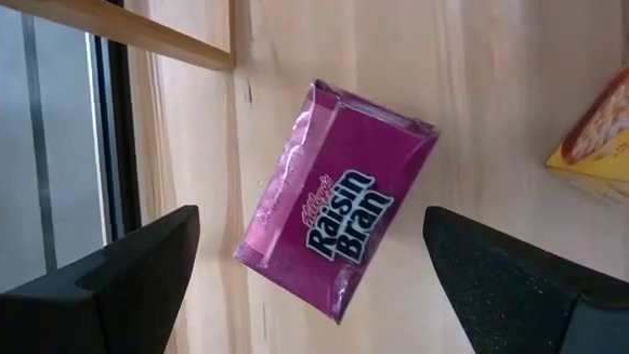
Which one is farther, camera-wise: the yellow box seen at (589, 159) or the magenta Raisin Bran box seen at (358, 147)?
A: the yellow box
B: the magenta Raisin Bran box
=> A
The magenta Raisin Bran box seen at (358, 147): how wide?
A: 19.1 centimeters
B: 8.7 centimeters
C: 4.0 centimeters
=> C
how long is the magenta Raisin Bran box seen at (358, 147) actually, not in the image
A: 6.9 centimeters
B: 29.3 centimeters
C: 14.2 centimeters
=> A
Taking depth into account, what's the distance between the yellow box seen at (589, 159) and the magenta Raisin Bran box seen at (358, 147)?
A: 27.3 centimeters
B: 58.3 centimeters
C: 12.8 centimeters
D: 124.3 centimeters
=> C
